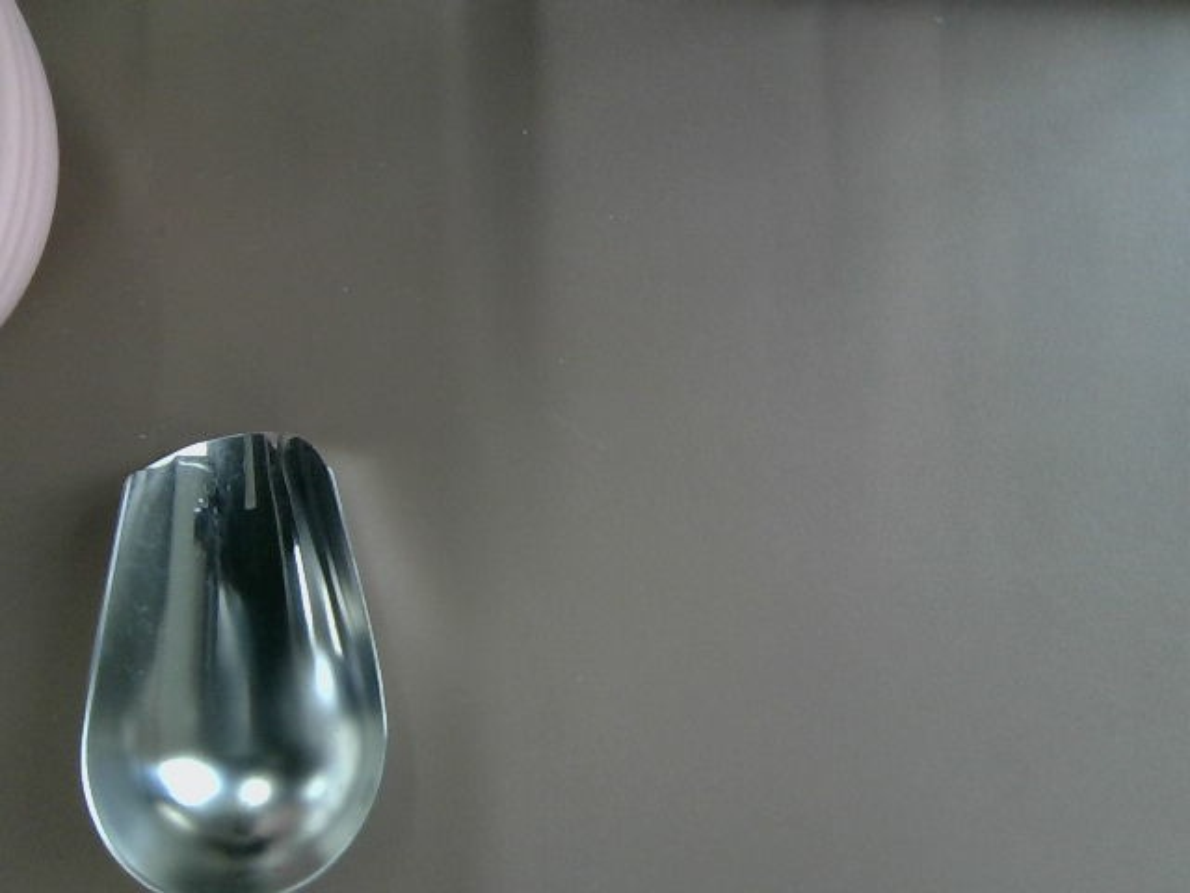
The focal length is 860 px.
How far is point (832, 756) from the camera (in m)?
0.310
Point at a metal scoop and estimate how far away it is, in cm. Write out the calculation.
Location: (233, 672)
Endpoints: (92, 663), (378, 663)
Apparent span = 378 − 92 = 286 px
True span ≈ 9.1 cm
Distance = focal length × true span ÷ apparent span = 860 × 9.1 ÷ 286 = 27.4 cm
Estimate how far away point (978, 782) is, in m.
0.310
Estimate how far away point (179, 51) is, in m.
0.294
